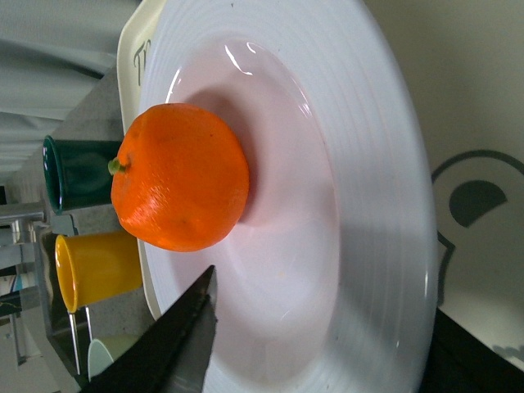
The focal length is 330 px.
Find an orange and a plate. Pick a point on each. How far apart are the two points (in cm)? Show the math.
Orange: at (178, 167), depth: about 14.3 cm
Plate: at (326, 262), depth: about 14.2 cm
Offset in the image plane: about 7.7 cm
Depth offset = 14.3 - 14.2 = 0.1 cm
Distance = sqrt(offset in the image plane^2 + depth offset^2) = sqrt(7.7^2 + 0.1^2) = 7.7 cm
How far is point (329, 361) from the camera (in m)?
0.106
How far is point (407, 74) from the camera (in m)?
0.112
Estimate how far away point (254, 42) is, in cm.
12.7
